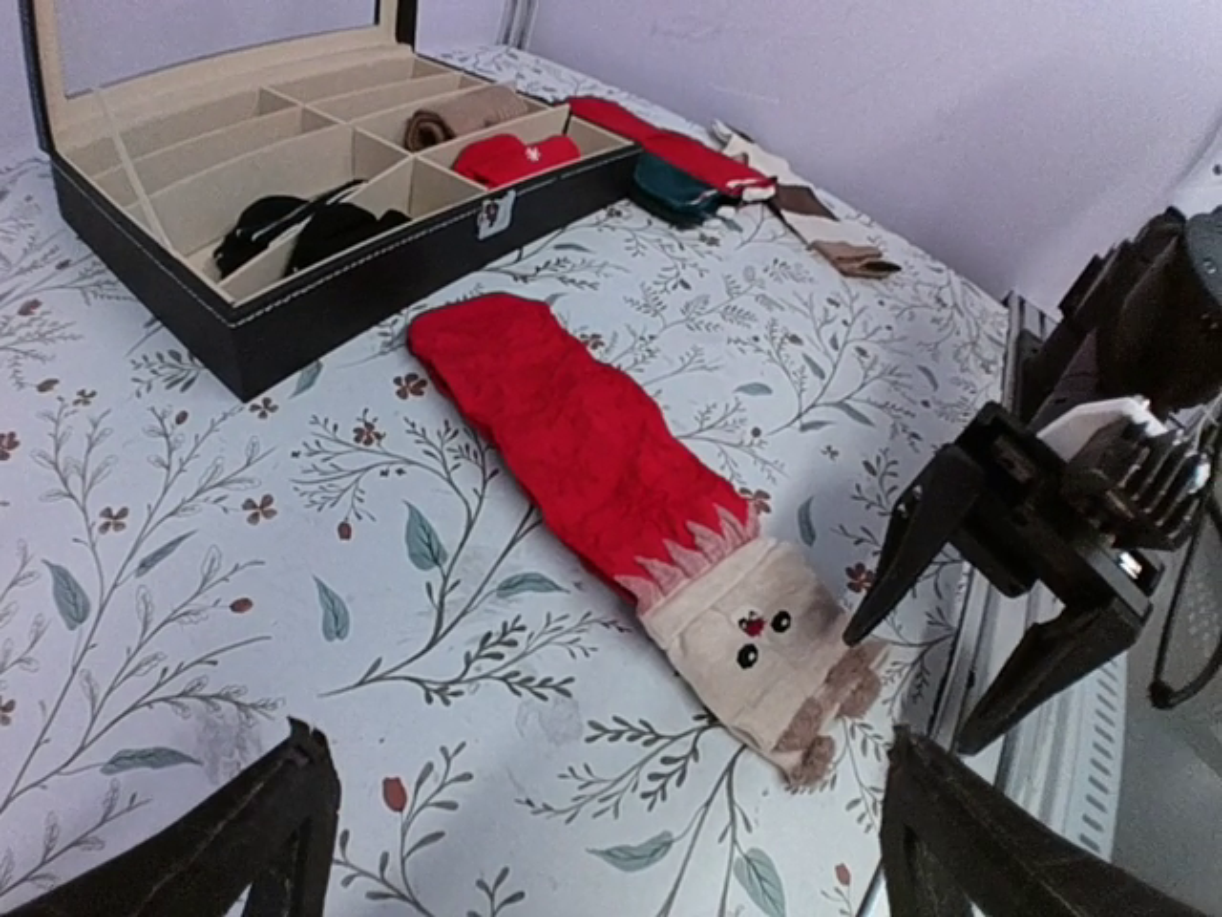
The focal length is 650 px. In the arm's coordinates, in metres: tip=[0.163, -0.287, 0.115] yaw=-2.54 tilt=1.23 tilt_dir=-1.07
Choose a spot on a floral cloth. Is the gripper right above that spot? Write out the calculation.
Floral cloth: at (312, 553)
Spot straight below the gripper: (509, 860)
Error right in the picture ~ -0.082 m
Error up in the picture ~ 0.098 m
Picture right, in the arm's axes = (cos(yaw), sin(yaw)) = (cos(-2.54), sin(-2.54)) = (-0.824, -0.566)
Picture up, in the arm's axes = (-sin(yaw), cos(yaw)) = (0.566, -0.824)
Move = error right * picture right + error up * picture up = -0.082 * (-0.824, -0.566) + 0.098 * (0.566, -0.824) = (0.123, -0.034) m
Goal = tip + move = (0.163, -0.287) + (0.123, -0.034) = (0.286, -0.321) m
Distance to move = sqrt(0.123**2 + (-0.034)**2) = 0.128 m
Lined up (within 0.02 m)? 0.128 >= 0.02, so no
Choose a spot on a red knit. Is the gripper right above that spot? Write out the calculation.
Red knit: at (587, 444)
Spot straight below the gripper: (509, 860)
Error right in the picture ~ 0.017 m
Error up in the picture ~ 0.163 m
Picture right, in the arm's axes = (cos(yaw), sin(yaw)) = (cos(-2.54), sin(-2.54)) = (-0.824, -0.566)
Picture up, in the arm's axes = (-sin(yaw), cos(yaw)) = (0.566, -0.824)
Move = error right * picture right + error up * picture up = 0.017 * (-0.824, -0.566) + 0.163 * (0.566, -0.824) = (0.078, -0.144) m
Goal = tip + move = (0.163, -0.287) + (0.078, -0.144) = (0.241, -0.431) m
Distance to move = sqrt(0.078**2 + (-0.144)**2) = 0.164 m
Lined up (within 0.02 m)? 0.164 >= 0.02, so no
